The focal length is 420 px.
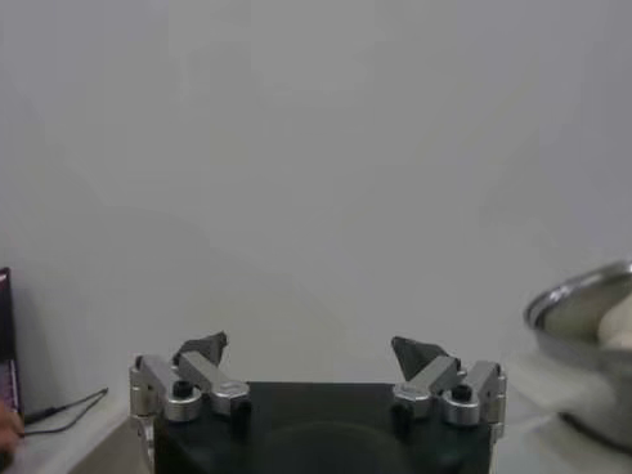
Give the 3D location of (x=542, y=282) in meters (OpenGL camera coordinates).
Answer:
(0.326, -0.066, -0.626)

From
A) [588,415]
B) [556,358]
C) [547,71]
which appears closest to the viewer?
[588,415]

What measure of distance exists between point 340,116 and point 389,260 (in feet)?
0.736

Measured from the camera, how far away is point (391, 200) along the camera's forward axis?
2.066 feet

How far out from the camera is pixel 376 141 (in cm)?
62.5

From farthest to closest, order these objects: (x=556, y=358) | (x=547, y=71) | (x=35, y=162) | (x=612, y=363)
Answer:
1. (x=35, y=162)
2. (x=547, y=71)
3. (x=556, y=358)
4. (x=612, y=363)

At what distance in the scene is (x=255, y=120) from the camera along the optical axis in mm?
634

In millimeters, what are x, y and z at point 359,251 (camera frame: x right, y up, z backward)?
(64, -22, -636)

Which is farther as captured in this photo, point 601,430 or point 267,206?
point 267,206

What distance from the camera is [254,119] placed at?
63.4 cm

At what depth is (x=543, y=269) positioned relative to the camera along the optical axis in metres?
0.623

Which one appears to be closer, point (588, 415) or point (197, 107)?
point (588, 415)

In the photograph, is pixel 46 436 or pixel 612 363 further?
pixel 46 436

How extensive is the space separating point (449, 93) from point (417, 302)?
304 millimetres

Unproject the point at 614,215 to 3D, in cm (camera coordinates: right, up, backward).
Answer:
(41.7, 3.0, -60.9)

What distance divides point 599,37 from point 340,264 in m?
0.472

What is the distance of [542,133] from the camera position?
61.0 centimetres

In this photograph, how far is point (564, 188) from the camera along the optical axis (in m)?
0.613

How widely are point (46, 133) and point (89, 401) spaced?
0.429 meters

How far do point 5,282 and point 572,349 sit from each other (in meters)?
0.751

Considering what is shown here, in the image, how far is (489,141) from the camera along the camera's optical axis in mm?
616

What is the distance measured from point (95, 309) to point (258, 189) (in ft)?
1.065

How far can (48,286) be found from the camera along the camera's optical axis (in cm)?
66.0
